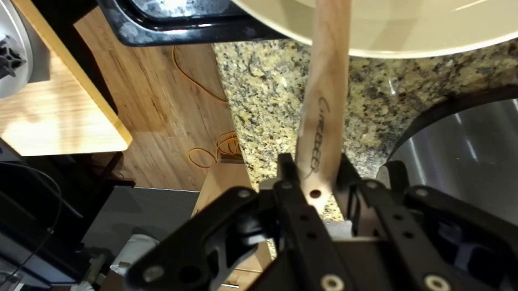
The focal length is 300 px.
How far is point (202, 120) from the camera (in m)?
1.695
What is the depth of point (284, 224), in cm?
9.9
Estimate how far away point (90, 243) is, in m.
3.604
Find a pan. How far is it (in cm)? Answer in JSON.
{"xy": [445, 32], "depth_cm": 17.6}
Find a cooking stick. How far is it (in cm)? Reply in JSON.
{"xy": [325, 101], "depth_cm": 14.0}
